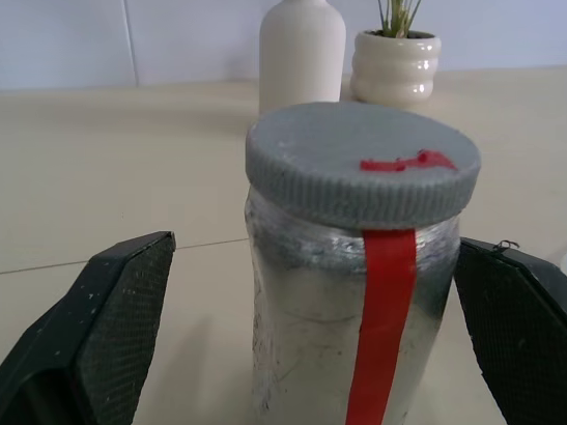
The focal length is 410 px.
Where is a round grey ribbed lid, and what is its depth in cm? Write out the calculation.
Position in the image: (321, 159)
Opposite edges: (246, 160), (478, 171)
Size in the image = √((478 - 246)² + (171 - 160)²) = 232 px
True size ≈ 4.3 cm
Depth = focal length × true size / size in the image = 410 × 4.3 / 232 = 7.6 cm
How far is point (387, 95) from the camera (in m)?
0.502
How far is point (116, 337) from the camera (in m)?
0.066
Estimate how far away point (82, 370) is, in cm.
5.7
